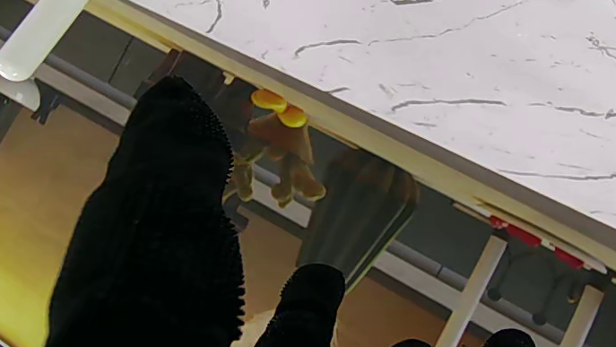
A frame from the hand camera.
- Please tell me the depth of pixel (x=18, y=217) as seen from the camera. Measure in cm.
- 80.7 cm
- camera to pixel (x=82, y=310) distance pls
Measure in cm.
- 6.4 cm
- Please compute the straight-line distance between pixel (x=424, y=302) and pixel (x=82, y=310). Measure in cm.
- 60.6 cm
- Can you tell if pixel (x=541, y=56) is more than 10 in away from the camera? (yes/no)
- no
